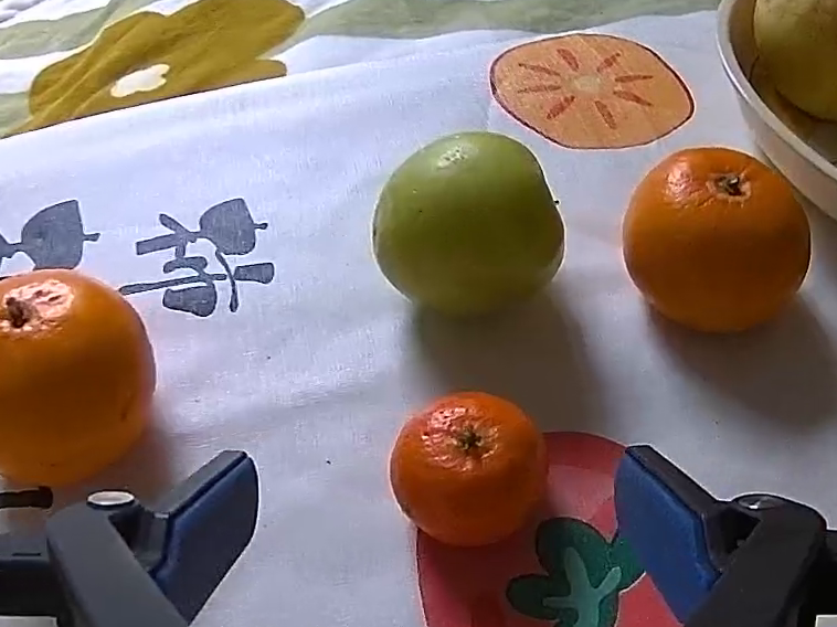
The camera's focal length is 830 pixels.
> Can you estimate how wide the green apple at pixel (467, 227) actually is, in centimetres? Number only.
5.1
